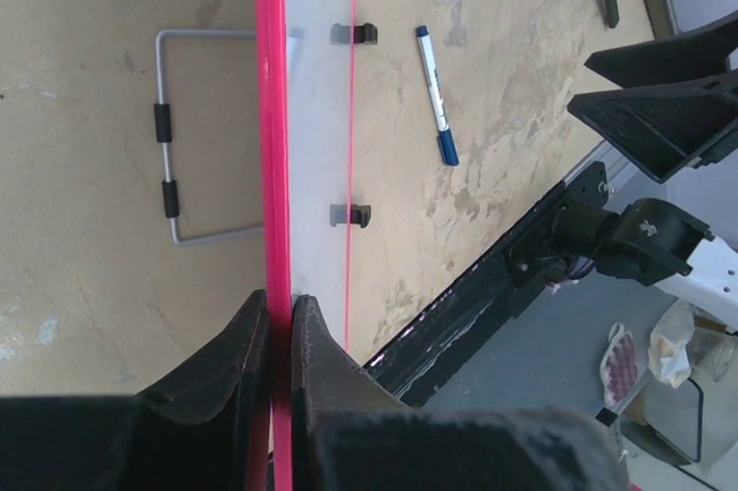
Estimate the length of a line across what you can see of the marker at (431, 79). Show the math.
True size ≈ 14.0 cm
Opposite edges: (419, 26), (452, 166)
Size in pixels = √((452 - 419)² + (166 - 26)²) = 144 px
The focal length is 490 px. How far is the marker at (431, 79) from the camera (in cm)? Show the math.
Distance from the camera = focal length · true size / size in pixels = 490 · 14.0 / 144 = 47.6 cm
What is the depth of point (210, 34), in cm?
33.8
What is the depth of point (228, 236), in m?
0.39
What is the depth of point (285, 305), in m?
0.12
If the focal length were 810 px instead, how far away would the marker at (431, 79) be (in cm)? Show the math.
Distance from the camera = focal length · true size / size in pixels = 810 · 14.0 / 144 = 78.8 cm
